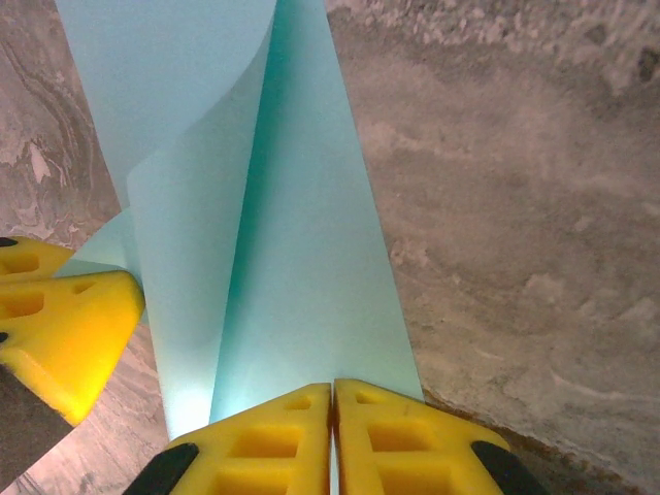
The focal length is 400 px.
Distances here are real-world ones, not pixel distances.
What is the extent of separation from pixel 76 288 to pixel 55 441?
4.2 cm

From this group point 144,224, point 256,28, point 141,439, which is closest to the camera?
point 256,28

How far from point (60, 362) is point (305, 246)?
7.1 centimetres

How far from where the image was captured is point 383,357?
0.08 meters

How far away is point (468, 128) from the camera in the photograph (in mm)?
61

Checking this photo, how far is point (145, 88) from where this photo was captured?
112 mm

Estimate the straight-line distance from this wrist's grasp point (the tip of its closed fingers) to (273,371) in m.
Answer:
0.02

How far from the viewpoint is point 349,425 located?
0.07 m

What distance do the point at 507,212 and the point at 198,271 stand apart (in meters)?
0.08

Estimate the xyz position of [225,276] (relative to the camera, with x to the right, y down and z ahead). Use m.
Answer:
(-0.028, 0.008, 0.105)

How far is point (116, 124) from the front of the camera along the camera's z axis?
12.8 cm

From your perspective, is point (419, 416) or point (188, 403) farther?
point (188, 403)

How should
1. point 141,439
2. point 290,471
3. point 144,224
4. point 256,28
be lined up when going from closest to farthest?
point 290,471
point 256,28
point 144,224
point 141,439

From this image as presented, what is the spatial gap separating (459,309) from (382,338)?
1.8cm

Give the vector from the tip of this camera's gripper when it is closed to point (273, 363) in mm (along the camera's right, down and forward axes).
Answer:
(-16, -5, 11)

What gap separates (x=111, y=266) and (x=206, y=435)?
7.4 cm

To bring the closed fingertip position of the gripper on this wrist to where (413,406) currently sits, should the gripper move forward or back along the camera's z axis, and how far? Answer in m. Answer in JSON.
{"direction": "back", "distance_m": 0.017}

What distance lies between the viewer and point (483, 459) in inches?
2.31

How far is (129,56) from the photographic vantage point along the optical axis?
0.11 m

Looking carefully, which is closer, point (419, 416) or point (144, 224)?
point (419, 416)

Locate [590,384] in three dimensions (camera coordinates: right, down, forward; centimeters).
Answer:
(3.8, 2.0, 5.9)

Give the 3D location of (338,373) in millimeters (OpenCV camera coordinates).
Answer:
(2, 29, 91)

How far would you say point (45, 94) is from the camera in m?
0.16

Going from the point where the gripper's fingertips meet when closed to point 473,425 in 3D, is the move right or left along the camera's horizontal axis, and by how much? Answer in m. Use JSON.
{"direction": "right", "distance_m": 0.023}

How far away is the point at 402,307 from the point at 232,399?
7.2 centimetres

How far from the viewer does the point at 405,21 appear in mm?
62

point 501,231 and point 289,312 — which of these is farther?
point 289,312
